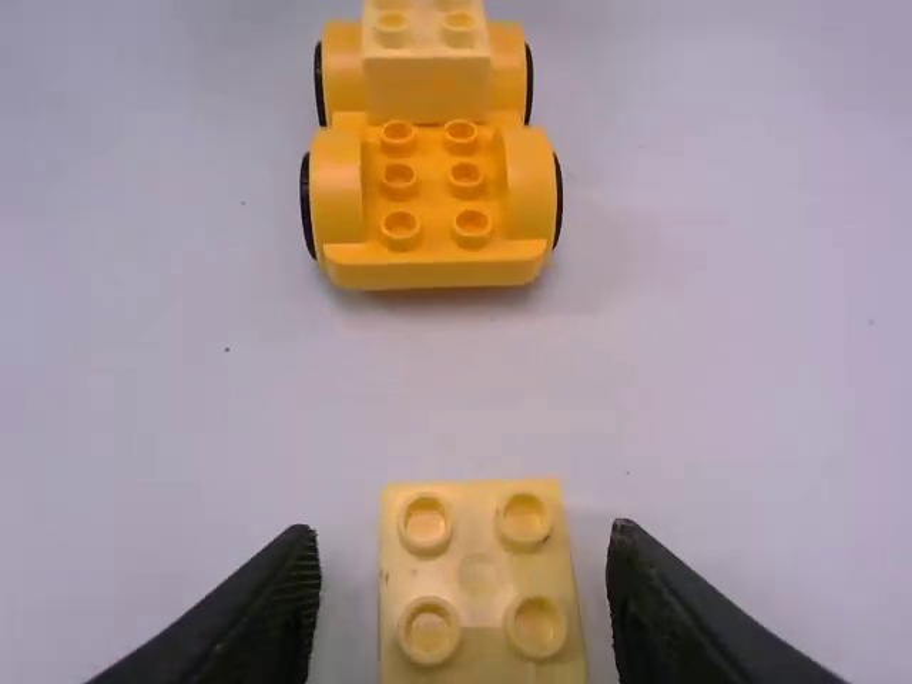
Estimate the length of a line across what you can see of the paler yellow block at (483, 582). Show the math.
Physical size ≈ 3.2 cm
Endpoints: (379, 582), (574, 582)
Size in pixels = 574 − 379 = 195 px
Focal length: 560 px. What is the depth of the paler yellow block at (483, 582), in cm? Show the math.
Depth = focal length × physical size / size in pixels = 560 × 3.2 / 195 = 9.2 cm
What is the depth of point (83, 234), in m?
0.15
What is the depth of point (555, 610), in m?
0.09
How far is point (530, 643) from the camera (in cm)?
8.4
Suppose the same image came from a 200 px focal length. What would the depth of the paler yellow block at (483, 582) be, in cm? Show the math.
Depth = focal length × physical size / size in pixels = 200 × 3.2 / 195 = 3.3 cm
